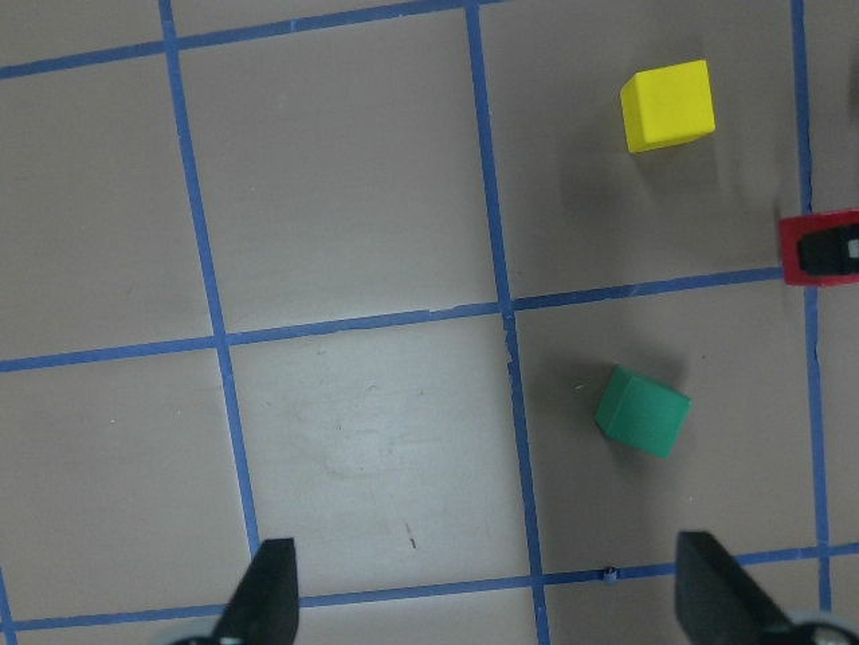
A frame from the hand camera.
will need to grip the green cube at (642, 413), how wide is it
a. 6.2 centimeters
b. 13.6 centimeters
a.

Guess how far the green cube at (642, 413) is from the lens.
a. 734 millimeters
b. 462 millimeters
b.

